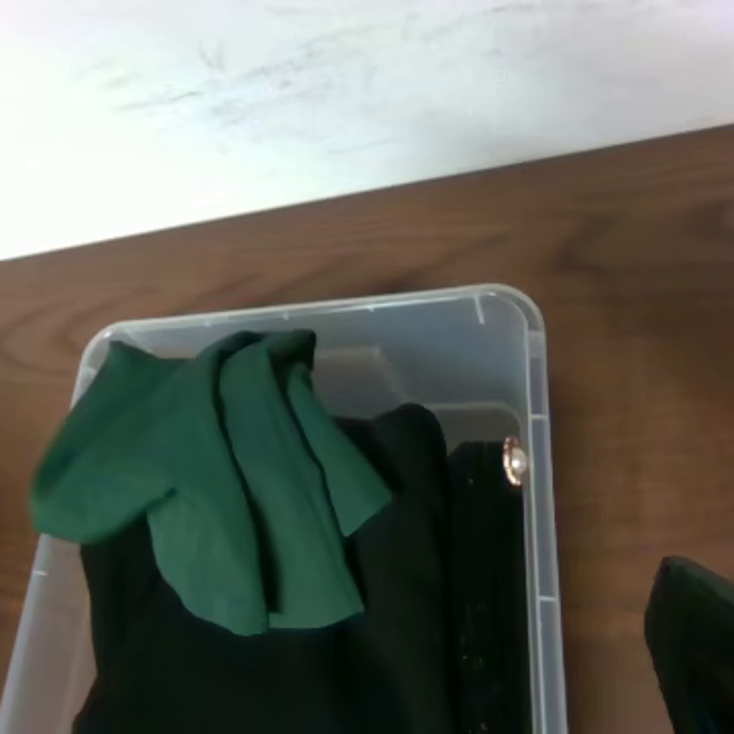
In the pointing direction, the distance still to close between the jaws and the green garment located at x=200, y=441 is 20.6 centimetres.
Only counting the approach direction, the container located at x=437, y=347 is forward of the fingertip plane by 30.0 centimetres.
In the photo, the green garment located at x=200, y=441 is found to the left of the gripper.
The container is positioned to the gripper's right.
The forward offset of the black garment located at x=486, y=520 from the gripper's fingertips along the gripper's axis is 18.4 centimetres.
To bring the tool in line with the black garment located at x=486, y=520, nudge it right.
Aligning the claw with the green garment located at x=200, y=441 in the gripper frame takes 6.0 centimetres to the left and 9.7 centimetres down.
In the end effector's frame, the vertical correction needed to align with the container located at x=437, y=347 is 8.7 centimetres down.
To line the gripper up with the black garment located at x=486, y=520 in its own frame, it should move 7.8 centimetres to the right and 12.7 centimetres down.
